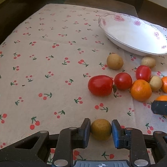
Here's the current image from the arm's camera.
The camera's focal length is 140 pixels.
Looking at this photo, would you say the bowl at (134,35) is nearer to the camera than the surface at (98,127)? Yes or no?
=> No.
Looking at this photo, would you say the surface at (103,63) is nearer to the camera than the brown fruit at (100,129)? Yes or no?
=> No.
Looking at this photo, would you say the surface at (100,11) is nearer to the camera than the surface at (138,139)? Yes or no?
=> No.
